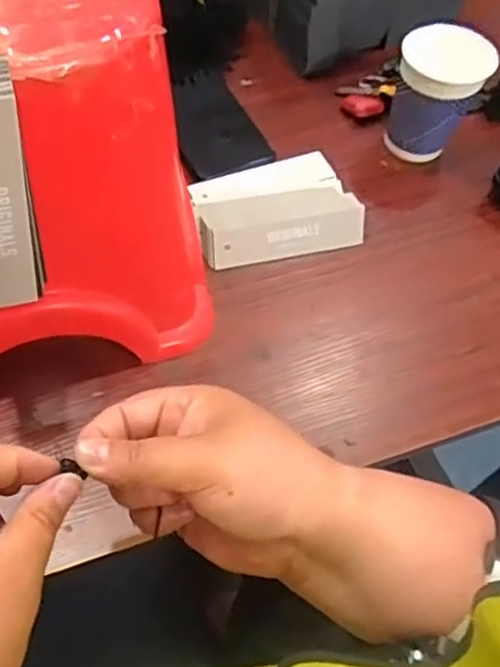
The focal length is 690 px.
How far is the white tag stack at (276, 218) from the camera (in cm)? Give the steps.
Edge pixels: (200, 239), (362, 203)
True size ≈ 13.6 cm
Size in pixels = sqrt((362 - 200)^2 + (239 - 203)^2) = 166 px
Depth = focal length * true size / size in pixels = 690 * 13.6 / 166 = 56.5 cm
